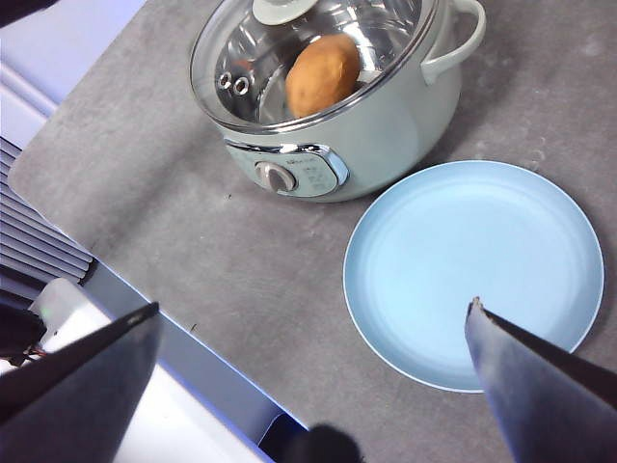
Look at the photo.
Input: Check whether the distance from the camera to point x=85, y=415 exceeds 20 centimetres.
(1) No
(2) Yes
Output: 1
